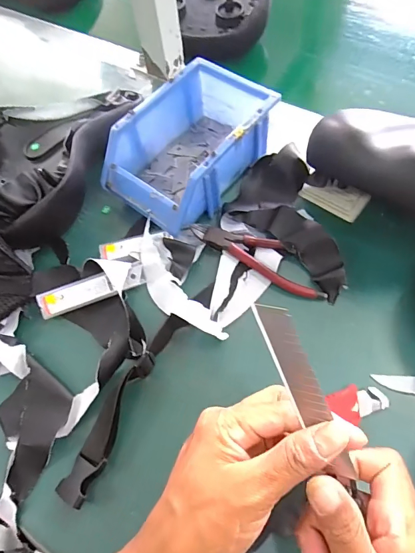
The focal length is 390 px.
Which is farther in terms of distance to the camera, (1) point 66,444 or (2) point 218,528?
(1) point 66,444

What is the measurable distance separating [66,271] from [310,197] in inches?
10.93

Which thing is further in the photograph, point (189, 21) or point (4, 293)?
point (189, 21)

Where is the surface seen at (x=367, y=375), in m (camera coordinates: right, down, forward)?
(0.141, 0.088, 0.341)

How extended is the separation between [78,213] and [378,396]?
35.5cm

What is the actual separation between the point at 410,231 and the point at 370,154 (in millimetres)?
124

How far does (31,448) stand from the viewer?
33.0cm

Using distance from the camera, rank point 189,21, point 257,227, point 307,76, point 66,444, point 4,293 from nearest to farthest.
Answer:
point 66,444, point 4,293, point 257,227, point 189,21, point 307,76

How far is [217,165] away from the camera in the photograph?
380 mm

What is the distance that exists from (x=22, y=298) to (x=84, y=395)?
0.12 metres

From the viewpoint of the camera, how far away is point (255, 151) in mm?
437

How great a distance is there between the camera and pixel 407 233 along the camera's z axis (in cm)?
40.1

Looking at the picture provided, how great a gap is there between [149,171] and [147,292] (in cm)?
15.9

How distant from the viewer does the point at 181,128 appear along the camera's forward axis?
0.48 meters

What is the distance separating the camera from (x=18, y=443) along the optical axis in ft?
1.08

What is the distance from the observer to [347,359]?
352mm

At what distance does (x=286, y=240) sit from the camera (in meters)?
0.39

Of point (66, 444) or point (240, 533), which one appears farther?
point (66, 444)

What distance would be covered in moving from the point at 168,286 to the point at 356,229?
8.21 inches

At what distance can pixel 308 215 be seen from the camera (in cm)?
41.9

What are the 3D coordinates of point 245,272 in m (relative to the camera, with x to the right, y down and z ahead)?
(0.039, -0.004, 0.392)

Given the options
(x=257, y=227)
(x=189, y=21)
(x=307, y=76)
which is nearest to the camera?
(x=257, y=227)

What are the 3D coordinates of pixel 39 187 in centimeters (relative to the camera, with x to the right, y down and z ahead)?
(-17.0, -9.0, 39.0)
